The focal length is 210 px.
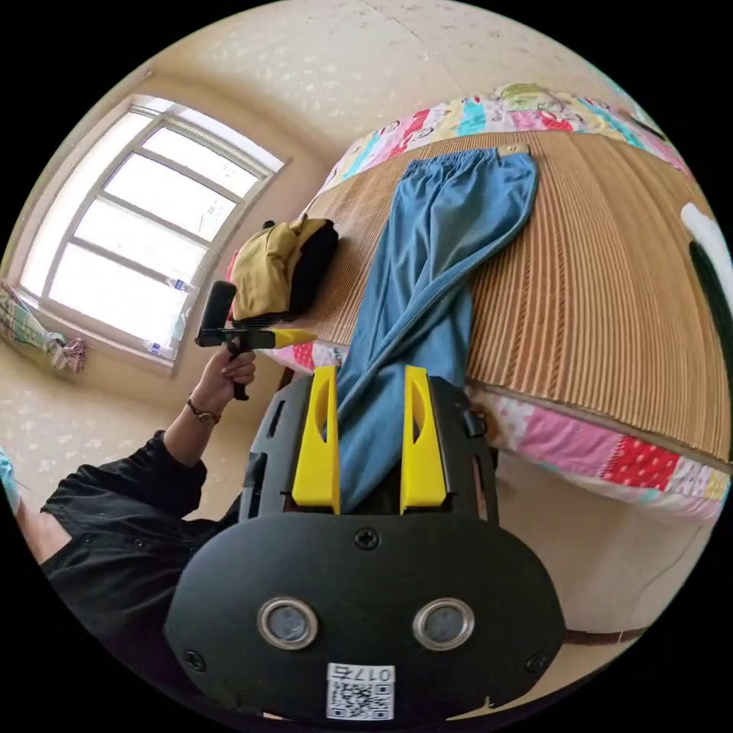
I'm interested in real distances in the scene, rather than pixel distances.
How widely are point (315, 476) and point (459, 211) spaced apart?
0.454 metres

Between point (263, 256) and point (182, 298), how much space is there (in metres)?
1.282

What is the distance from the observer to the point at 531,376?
0.205 meters

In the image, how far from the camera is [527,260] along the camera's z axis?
0.237 meters

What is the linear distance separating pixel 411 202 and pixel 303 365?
1.659 feet

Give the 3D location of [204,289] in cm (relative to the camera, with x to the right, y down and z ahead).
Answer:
(-112.5, -59.7, 116.0)

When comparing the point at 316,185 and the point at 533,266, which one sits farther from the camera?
the point at 316,185

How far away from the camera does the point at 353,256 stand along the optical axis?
1.719 ft

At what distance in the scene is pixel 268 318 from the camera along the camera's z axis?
662 mm

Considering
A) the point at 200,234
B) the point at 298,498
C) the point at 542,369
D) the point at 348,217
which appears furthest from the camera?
the point at 200,234

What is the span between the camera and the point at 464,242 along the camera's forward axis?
0.290 meters

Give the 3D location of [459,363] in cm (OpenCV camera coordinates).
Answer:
(11.4, -1.4, 24.6)

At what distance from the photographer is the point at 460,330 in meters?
0.267

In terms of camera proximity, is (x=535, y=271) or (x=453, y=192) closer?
(x=535, y=271)

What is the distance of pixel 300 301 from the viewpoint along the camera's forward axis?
0.542 metres

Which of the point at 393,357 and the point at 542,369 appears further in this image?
the point at 393,357

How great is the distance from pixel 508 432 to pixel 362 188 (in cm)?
94.8

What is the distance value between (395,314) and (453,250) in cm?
14.8

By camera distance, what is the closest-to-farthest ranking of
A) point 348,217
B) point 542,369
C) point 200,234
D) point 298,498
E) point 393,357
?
point 298,498
point 542,369
point 393,357
point 348,217
point 200,234

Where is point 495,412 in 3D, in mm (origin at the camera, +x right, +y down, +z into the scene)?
(161, 47, 235)

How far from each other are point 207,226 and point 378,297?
1772 mm

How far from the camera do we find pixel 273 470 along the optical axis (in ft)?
0.214

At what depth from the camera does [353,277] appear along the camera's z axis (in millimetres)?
492
